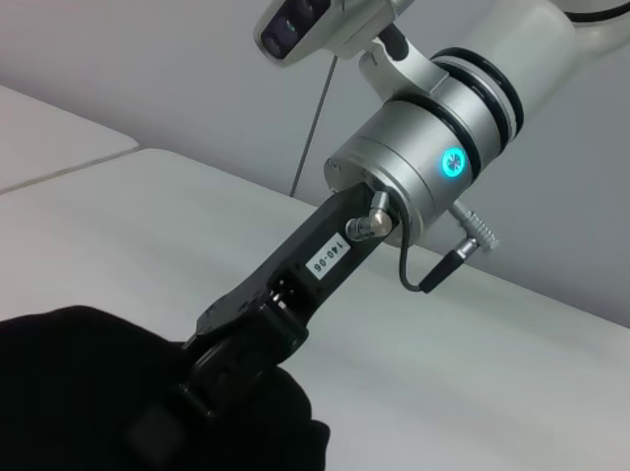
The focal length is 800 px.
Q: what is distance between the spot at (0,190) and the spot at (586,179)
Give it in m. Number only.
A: 0.541
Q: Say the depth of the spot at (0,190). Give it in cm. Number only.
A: 61.7
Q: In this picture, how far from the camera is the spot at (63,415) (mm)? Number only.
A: 372
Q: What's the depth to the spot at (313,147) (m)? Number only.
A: 0.848
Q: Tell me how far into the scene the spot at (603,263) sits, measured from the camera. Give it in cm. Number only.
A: 81.5
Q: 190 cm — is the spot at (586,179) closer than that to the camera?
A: Yes
